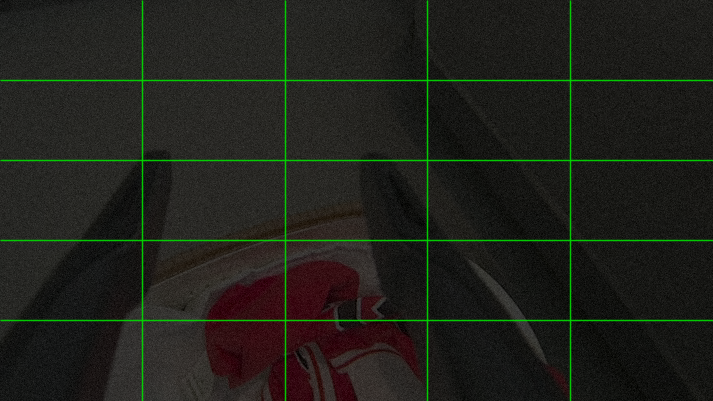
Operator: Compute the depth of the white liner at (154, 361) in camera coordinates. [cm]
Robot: 32.7
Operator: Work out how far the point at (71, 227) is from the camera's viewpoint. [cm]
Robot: 42.8
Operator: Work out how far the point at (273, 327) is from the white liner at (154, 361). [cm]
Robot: 9.6
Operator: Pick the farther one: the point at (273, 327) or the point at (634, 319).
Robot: point at (634, 319)
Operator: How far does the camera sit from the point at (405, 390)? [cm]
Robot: 37.2
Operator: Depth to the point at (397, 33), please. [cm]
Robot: 72.8
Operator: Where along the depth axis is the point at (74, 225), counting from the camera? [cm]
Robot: 43.0
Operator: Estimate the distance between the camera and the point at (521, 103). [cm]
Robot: 46.7
